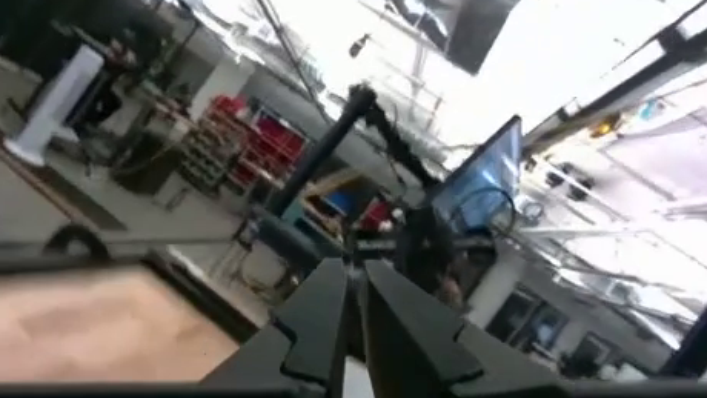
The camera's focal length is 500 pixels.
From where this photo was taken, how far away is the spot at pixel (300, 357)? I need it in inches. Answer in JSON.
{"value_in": 2.5}
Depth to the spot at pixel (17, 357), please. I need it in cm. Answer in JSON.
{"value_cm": 35.5}
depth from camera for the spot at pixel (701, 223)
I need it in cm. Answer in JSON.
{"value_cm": 370.3}
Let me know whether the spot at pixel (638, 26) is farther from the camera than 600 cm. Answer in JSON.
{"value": false}
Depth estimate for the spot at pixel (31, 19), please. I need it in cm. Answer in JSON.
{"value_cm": 380.6}
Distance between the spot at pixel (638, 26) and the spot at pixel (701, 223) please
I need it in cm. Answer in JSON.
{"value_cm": 160.9}
